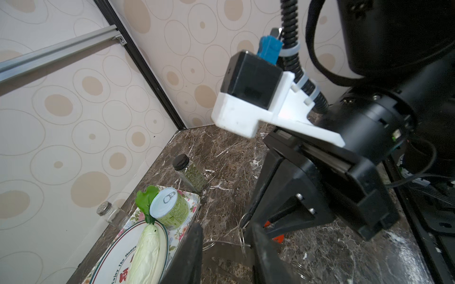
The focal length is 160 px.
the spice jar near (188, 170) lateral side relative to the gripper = left
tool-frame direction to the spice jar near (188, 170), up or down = down
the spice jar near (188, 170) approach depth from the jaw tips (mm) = 270
